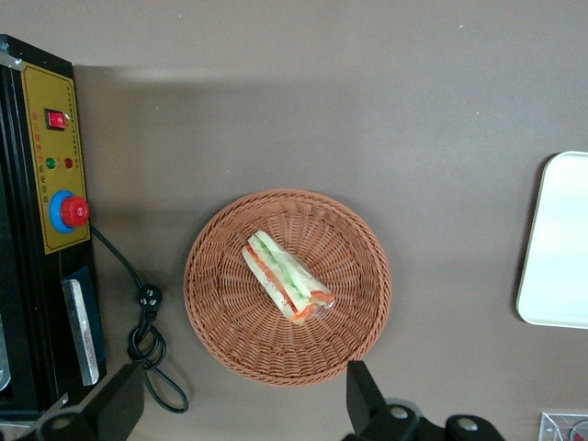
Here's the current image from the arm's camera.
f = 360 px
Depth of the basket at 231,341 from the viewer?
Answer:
539mm or so.
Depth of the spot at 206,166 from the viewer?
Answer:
531mm or so.
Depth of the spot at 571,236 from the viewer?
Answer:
530mm or so.
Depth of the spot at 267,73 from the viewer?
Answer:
508mm or so.
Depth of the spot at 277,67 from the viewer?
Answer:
506mm or so.
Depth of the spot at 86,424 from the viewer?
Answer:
103mm or so.
